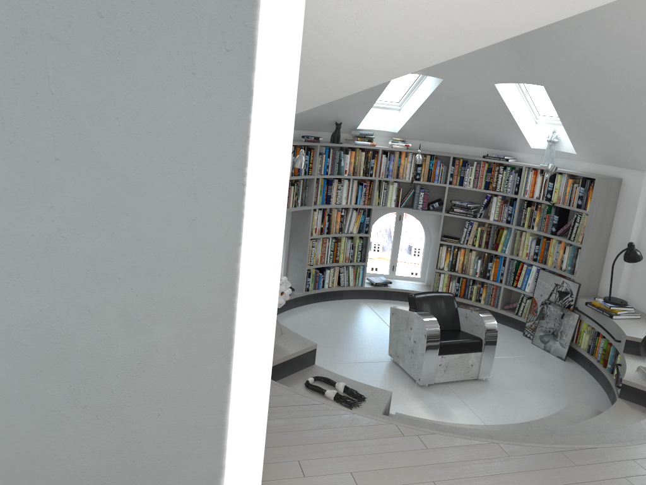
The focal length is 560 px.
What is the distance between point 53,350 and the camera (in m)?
2.01

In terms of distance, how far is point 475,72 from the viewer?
19.8 ft

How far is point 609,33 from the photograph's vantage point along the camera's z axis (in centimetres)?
425

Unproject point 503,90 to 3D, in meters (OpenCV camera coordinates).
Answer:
(2.02, -1.51, 6.26)

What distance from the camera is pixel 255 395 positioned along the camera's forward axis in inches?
89.7

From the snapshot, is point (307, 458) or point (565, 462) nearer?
point (307, 458)

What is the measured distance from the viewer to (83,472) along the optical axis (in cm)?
215

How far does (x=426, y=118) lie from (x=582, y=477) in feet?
15.9

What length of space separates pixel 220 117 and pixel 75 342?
97cm

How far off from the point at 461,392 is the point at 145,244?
13.4 ft

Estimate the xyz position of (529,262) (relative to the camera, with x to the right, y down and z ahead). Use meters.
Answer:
(2.53, 0.45, 6.86)

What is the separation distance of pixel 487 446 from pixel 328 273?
4.22 metres

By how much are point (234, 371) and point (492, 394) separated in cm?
378

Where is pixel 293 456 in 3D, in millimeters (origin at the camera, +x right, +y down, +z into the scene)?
(-157, 1207, 2923)

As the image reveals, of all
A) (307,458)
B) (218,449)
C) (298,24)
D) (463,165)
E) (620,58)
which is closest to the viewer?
(298,24)

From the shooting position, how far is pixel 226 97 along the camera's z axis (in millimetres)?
1978

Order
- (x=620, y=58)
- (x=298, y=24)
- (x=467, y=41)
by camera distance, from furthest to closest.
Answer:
(x=620, y=58)
(x=467, y=41)
(x=298, y=24)

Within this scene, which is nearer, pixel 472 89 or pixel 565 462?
pixel 565 462

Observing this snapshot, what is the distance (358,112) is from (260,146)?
4.91 m

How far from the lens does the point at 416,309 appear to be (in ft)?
18.6

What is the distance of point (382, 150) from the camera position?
7.49 m

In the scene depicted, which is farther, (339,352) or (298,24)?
(339,352)

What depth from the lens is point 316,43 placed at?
123 inches
